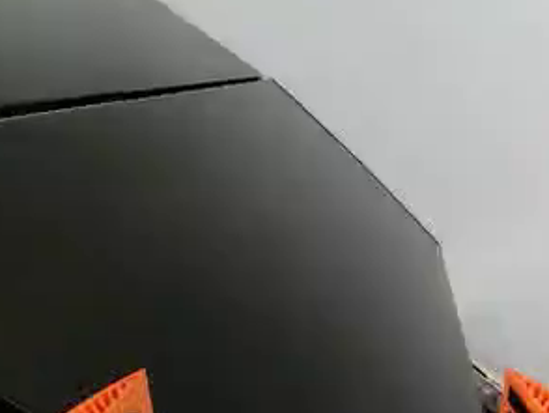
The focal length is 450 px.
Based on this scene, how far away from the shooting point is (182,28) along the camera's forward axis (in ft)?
2.67

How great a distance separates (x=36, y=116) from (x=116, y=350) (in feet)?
0.58

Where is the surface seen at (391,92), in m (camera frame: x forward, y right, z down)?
(0.845, 0.217, -0.203)

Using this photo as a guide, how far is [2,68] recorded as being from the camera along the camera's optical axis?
34.1cm

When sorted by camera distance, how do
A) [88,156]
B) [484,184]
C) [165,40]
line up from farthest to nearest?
[484,184]
[165,40]
[88,156]

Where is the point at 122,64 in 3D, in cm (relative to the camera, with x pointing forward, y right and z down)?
(48.5, -14.6, -13.5)

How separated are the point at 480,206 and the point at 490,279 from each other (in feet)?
0.53

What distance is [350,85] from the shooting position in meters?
0.86

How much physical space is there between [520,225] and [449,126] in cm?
24.3

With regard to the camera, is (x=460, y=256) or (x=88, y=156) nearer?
(x=88, y=156)

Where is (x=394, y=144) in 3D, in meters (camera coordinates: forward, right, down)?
(0.867, 0.233, -0.114)

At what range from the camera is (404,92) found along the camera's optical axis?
33.05 inches

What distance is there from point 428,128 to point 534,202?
25.3cm

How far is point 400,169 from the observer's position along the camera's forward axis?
2.876 feet

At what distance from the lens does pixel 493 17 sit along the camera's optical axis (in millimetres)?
774

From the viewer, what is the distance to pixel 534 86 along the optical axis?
2.568ft

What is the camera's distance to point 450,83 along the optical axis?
0.82 metres

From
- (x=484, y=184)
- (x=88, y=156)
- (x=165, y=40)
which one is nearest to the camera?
(x=88, y=156)

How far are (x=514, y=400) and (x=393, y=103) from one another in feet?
2.48

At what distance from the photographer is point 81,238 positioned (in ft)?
0.80

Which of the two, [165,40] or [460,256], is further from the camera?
[460,256]

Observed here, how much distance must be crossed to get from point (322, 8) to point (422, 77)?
21.2 cm
